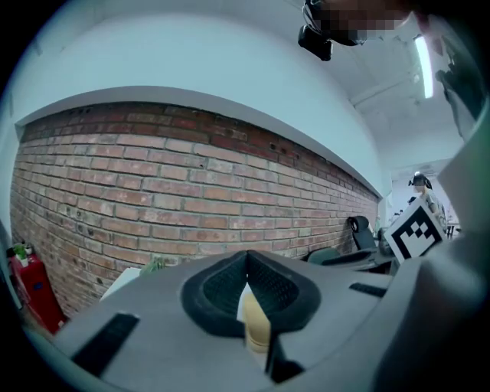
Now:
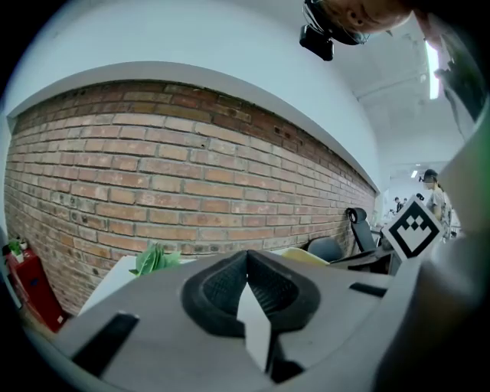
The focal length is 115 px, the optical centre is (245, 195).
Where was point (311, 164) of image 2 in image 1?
[308, 177]
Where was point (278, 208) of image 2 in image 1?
[276, 222]
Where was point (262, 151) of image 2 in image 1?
[259, 168]
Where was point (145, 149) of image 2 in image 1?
[148, 170]
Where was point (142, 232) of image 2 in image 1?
[145, 246]
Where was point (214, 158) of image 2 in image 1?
[212, 177]
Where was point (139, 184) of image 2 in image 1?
[142, 202]
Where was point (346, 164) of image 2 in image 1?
[345, 174]
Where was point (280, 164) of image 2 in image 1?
[277, 180]
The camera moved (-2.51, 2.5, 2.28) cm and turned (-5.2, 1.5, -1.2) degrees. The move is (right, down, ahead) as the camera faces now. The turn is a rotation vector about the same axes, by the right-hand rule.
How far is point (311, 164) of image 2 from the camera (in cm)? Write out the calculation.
In image 1: (308, 177)
Lens distortion: too large to triangulate
Estimated depth ≈ 65.4 cm
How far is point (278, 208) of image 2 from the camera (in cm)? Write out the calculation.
In image 1: (276, 222)
Lens distortion: small
With the camera's turn undone = (276, 222) rotated by (5.2, -1.5, 1.2) degrees = (272, 212)
Parallax in x = 272 − 278 = -6 px, too small to triangulate
Estimated depth ≈ 55.2 cm
